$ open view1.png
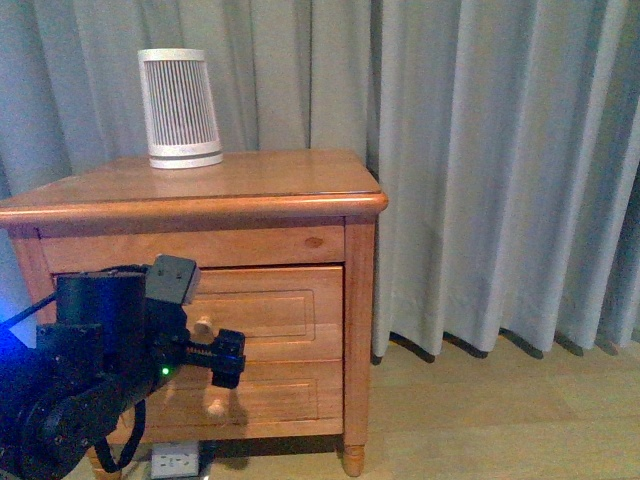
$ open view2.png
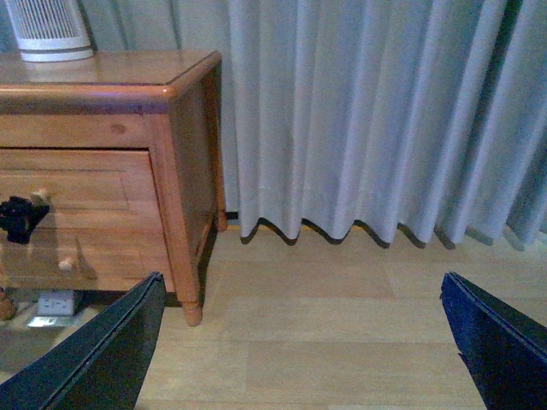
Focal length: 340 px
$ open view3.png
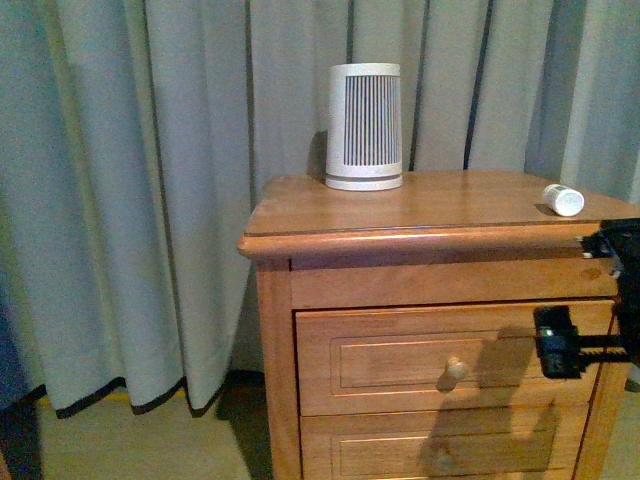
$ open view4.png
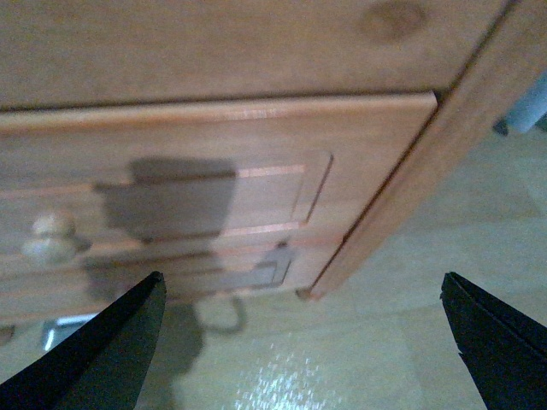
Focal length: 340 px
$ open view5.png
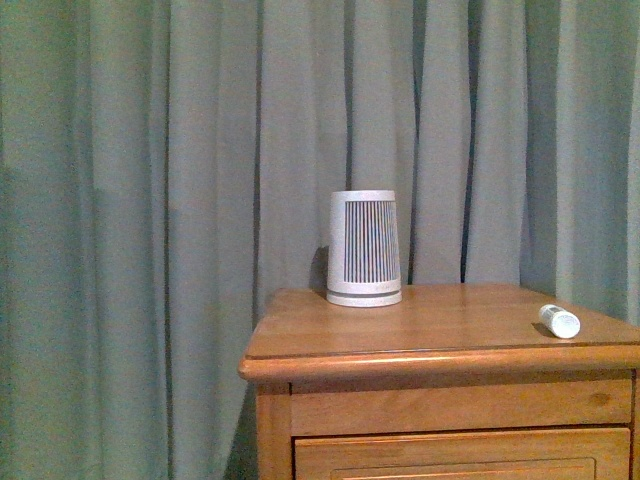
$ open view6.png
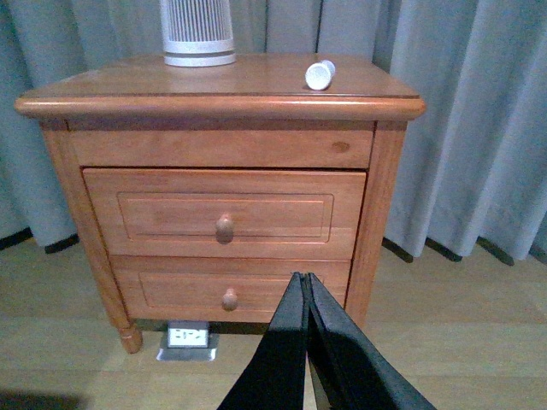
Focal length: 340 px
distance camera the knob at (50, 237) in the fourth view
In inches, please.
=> It's roughly 7.3 in from the lens.
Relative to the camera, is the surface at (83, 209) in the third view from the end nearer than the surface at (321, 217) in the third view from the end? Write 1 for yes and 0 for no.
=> 1
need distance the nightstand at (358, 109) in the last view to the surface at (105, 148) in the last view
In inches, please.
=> It comes to 12.7 in.
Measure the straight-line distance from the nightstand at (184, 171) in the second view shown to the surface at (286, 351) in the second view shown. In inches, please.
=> Around 16.2 in, point to point.
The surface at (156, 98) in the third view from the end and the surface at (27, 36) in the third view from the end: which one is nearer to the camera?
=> The surface at (27, 36) in the third view from the end is closest.
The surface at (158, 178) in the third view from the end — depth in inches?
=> It's about 6.3 in away.
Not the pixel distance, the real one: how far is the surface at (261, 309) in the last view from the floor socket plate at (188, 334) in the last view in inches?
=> They're about 7.2 in apart.
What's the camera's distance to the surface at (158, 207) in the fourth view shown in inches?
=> Depth: 7.2 in.
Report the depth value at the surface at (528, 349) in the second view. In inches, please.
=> Depth: 2.8 in.
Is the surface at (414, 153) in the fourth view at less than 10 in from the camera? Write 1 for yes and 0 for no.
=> 1
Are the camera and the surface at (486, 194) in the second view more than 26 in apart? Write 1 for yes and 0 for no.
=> 1
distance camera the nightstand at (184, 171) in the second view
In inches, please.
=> 22.1 in from the camera.
